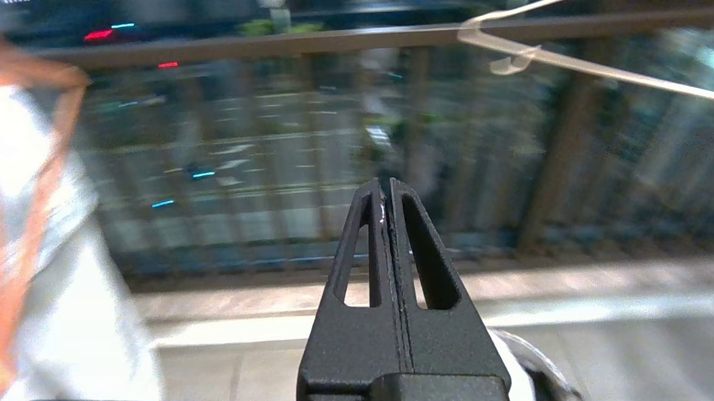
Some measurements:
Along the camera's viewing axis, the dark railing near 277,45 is 81.1 cm out.
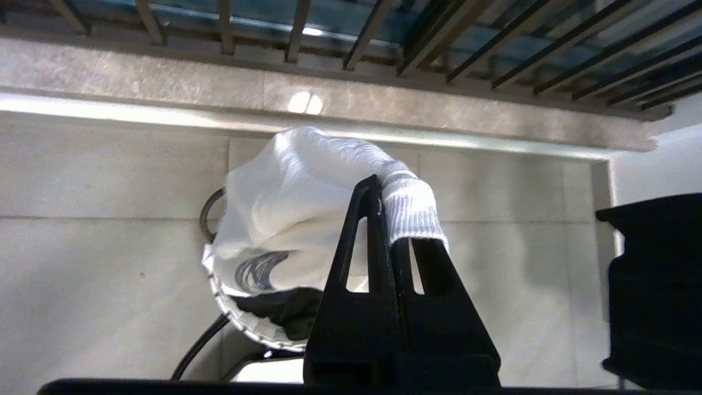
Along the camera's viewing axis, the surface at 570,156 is 120.6 cm out.
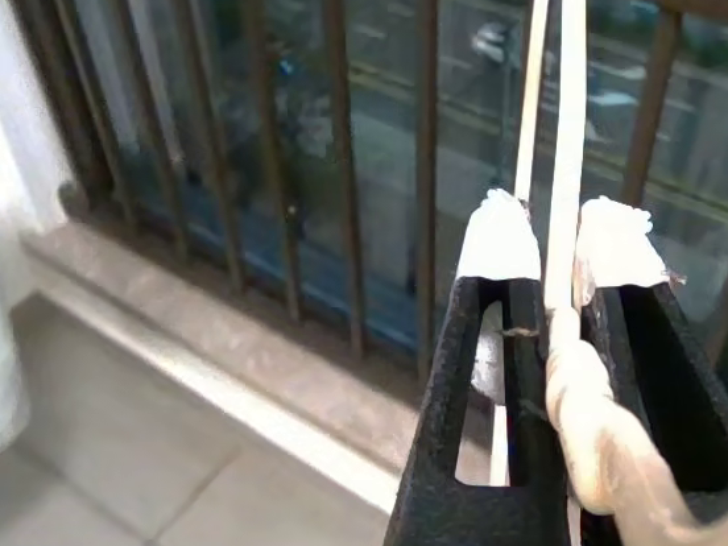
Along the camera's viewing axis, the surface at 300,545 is 143.3 cm out.
